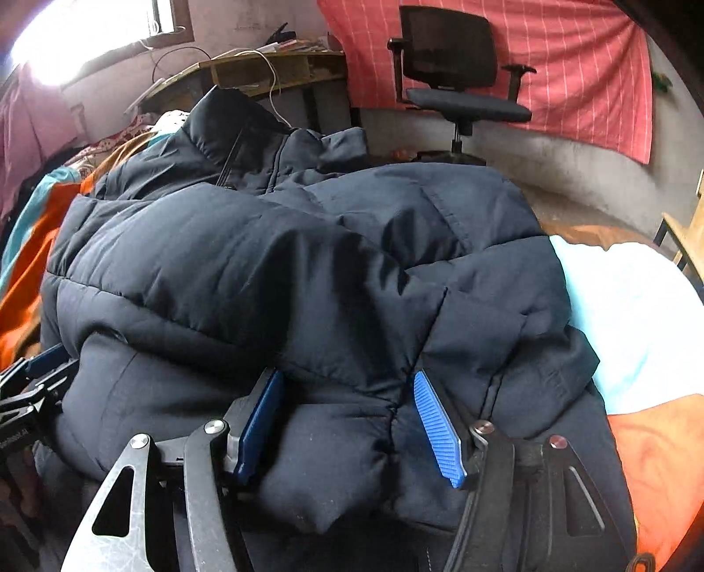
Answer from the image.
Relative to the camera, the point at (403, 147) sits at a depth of 1.423 metres.
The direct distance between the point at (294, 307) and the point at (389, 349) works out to 0.043 metres.
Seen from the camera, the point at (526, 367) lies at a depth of 0.106 metres.
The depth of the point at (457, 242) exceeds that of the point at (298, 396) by 0.038 metres.
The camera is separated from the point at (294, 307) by 0.109 metres.
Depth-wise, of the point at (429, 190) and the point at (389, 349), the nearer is the point at (389, 349).
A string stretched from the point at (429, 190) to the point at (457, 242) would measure 0.046 metres.
